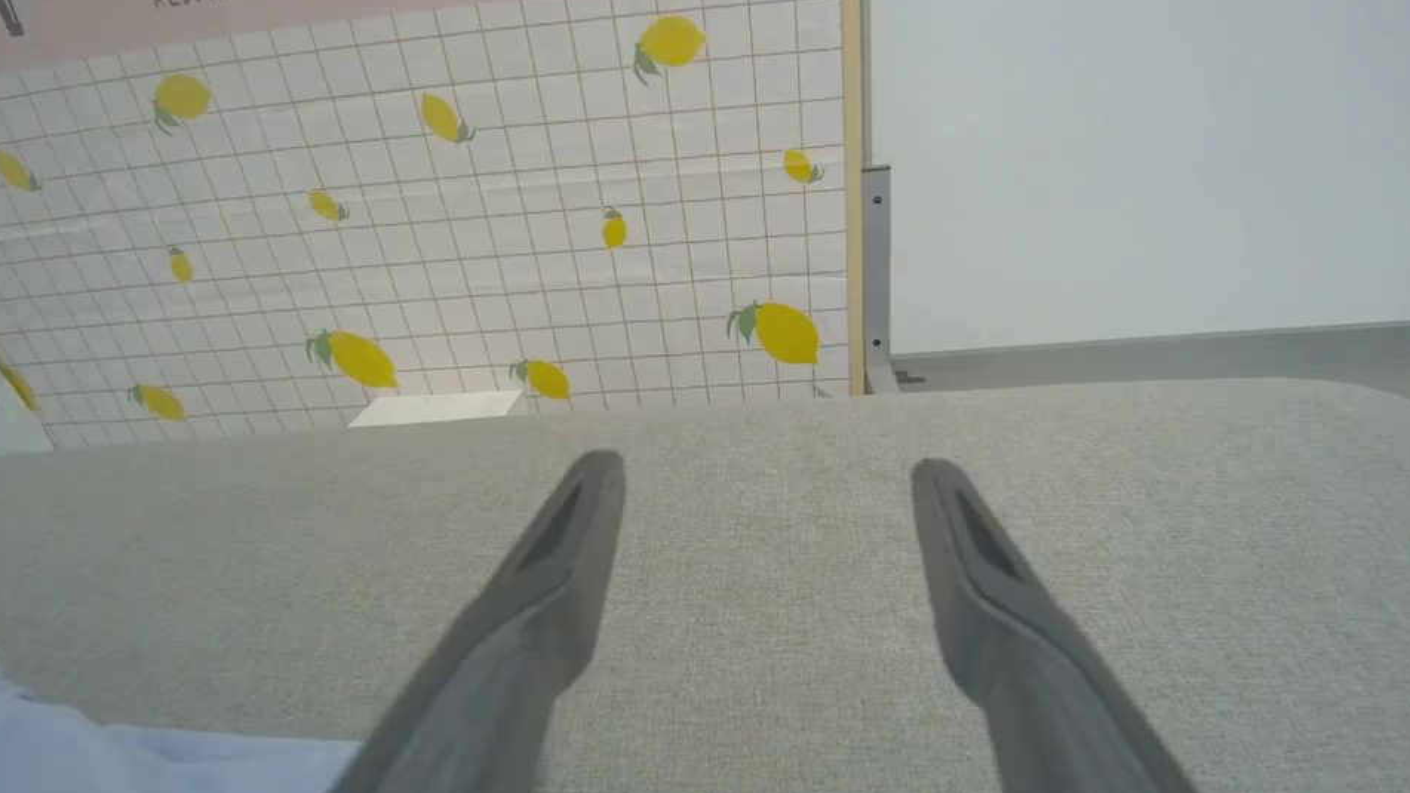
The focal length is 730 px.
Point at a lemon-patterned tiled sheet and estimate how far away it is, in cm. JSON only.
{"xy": [481, 197], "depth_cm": 84.7}
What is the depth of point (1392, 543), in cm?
29.9
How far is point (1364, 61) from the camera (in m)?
0.87
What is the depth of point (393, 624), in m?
0.30
